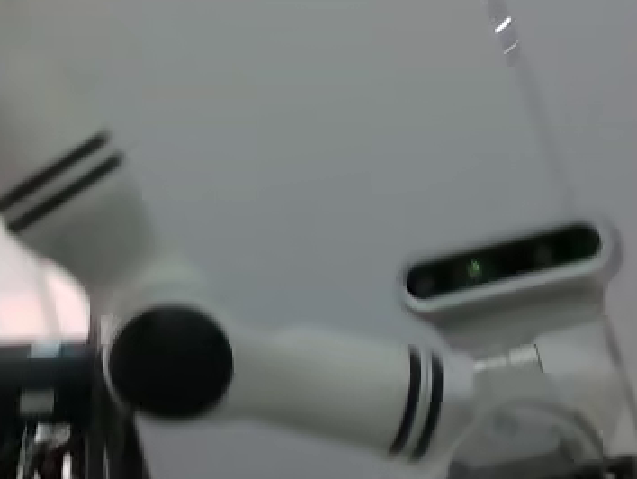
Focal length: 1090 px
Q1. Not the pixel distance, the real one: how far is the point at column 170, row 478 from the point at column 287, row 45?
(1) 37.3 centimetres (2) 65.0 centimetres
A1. (1) 37.3 centimetres

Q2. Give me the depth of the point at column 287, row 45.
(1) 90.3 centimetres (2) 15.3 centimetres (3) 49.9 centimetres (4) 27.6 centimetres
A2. (1) 90.3 centimetres

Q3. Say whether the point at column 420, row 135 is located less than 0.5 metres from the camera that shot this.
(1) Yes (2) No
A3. (2) No

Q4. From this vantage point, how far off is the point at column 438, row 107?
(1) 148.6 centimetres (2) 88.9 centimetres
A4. (2) 88.9 centimetres

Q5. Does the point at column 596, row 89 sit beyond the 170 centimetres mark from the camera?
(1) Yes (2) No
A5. (2) No

